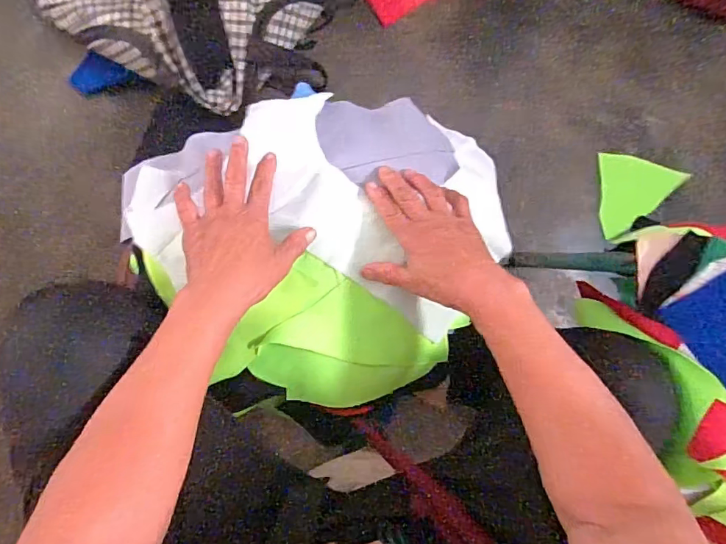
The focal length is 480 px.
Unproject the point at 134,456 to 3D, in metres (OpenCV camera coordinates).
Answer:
(-0.155, 0.125, 0.316)

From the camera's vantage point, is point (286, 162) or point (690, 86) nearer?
point (286, 162)

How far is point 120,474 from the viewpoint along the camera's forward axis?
308 millimetres

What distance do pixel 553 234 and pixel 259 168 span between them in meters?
0.92

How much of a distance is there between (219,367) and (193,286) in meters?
0.13

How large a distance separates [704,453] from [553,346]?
166mm

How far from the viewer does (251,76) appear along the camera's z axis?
2.418 ft

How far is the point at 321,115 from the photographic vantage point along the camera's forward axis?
19.27 inches

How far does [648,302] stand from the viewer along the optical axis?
1.546 feet

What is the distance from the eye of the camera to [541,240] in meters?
1.21

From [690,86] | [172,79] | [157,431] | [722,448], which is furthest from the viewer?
[690,86]

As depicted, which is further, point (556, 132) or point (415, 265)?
point (556, 132)

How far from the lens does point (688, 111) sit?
1.05 meters

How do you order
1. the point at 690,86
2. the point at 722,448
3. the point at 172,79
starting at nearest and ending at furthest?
the point at 722,448
the point at 172,79
the point at 690,86

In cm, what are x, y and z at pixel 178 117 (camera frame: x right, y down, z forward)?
(-27.7, -23.1, 70.2)

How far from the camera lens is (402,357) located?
0.50 meters

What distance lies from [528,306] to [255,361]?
10.42 inches

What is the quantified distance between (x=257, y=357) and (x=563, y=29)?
0.97 metres

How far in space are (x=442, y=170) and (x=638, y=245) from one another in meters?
0.20

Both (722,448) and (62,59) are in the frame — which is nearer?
(722,448)

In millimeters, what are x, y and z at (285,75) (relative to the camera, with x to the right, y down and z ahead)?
(-127, -321, 775)

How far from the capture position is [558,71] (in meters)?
1.05

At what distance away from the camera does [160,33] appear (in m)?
0.67
